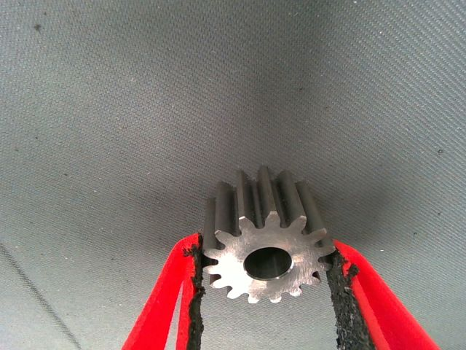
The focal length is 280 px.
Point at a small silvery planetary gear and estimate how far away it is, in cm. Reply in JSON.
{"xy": [267, 243], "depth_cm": 8.0}
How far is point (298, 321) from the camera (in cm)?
15.2
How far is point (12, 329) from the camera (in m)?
0.14
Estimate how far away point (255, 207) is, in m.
0.08
